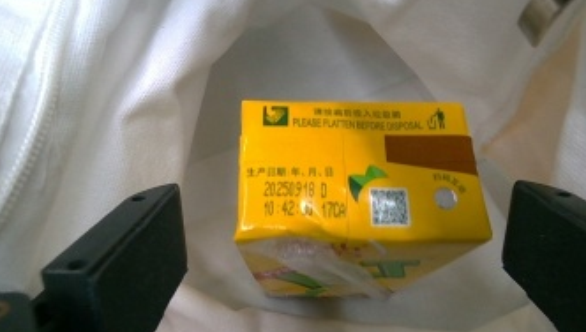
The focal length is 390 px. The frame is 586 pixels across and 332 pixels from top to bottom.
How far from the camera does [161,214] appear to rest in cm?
8.4

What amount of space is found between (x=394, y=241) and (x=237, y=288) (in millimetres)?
113

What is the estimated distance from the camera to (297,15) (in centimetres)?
26.1

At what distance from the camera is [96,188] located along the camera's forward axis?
0.121m

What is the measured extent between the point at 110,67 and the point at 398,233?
9.6cm

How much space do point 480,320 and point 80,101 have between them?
0.623 ft

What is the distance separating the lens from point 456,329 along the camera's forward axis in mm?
178

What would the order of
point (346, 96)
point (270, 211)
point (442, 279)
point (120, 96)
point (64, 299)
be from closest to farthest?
point (64, 299) → point (270, 211) → point (120, 96) → point (442, 279) → point (346, 96)

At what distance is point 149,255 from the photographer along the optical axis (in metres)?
0.078

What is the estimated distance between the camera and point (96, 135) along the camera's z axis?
0.385ft

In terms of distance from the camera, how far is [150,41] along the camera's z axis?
12.8cm

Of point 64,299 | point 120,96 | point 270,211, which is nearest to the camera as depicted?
point 64,299

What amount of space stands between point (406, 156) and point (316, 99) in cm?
13.9

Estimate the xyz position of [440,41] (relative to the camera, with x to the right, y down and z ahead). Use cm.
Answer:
(5.4, -4.5, 13.8)

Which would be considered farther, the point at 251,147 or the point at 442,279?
the point at 442,279

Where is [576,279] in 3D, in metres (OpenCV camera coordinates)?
(0.052, 0.021, 0.067)

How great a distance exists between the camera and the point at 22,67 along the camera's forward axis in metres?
0.099

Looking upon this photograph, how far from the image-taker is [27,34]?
10.4 centimetres

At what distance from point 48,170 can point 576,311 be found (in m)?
0.126

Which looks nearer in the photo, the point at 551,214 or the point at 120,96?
the point at 551,214

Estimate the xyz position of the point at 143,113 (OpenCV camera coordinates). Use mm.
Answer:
(-47, -17, 125)

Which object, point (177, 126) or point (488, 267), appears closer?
point (177, 126)

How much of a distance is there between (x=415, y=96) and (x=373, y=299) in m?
0.127
